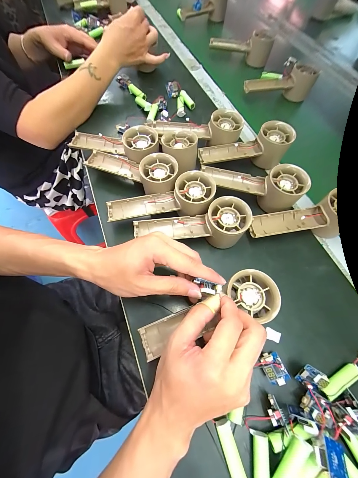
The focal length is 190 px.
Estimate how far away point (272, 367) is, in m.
0.212
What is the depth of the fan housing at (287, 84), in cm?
43.2
